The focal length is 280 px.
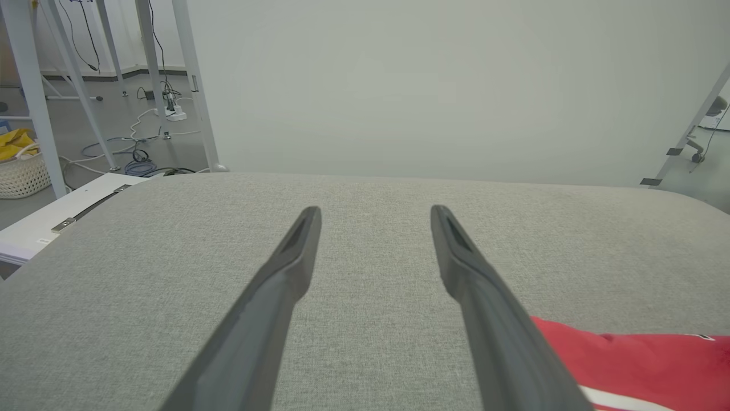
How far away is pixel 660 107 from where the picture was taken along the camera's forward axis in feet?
2.041

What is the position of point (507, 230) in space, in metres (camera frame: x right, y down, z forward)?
(0.181, 0.045, 0.348)

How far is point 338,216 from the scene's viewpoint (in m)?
0.351

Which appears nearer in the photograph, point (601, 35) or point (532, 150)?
point (601, 35)

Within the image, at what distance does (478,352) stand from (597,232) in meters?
0.409

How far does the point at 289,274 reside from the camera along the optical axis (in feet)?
0.255

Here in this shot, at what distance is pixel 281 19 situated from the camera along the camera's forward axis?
0.533 meters

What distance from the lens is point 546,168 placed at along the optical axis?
2.342ft

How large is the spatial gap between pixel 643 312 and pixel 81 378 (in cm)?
47.9

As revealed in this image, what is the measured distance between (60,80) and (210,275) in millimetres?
3255

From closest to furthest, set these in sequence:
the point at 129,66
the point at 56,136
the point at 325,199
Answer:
the point at 325,199 → the point at 56,136 → the point at 129,66

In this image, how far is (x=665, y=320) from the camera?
0.249m

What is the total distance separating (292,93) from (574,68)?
61.2 centimetres

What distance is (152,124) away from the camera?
1610mm

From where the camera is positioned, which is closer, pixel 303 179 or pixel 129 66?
pixel 303 179

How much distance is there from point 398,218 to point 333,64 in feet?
1.291

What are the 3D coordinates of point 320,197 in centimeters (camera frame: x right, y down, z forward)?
(-6.2, 0.4, 39.0)

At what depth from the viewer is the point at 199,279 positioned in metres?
0.260

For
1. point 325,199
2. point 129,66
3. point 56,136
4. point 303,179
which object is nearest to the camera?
point 325,199

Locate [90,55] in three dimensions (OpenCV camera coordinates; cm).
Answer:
(-238.1, -121.5, 229.0)

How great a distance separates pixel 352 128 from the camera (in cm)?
65.8

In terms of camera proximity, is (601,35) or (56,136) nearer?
(601,35)

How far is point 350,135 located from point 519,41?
1.318ft
